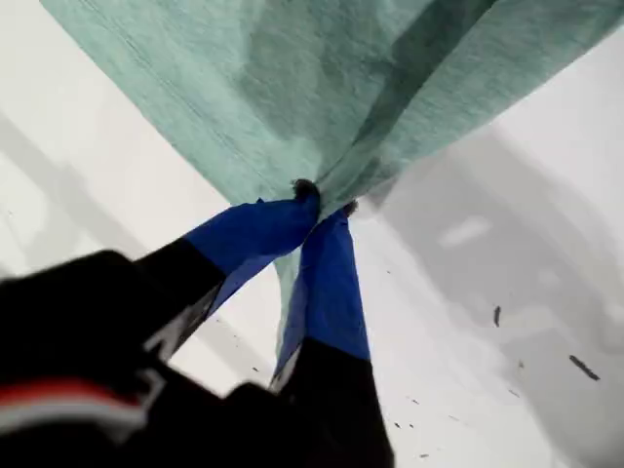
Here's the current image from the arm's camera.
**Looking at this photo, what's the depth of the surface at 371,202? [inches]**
approx. 8.4 inches

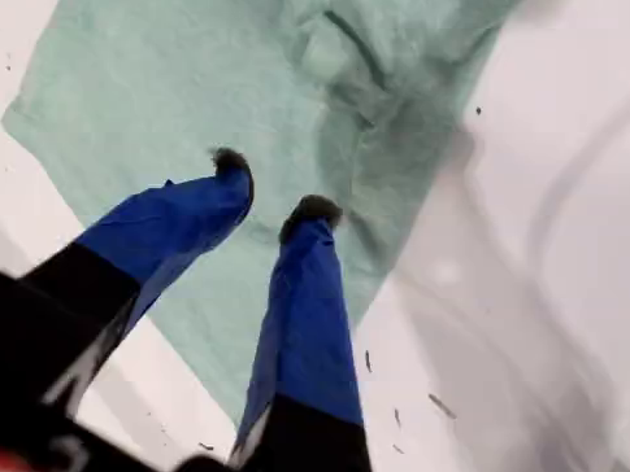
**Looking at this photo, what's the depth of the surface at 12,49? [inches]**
approx. 15.7 inches

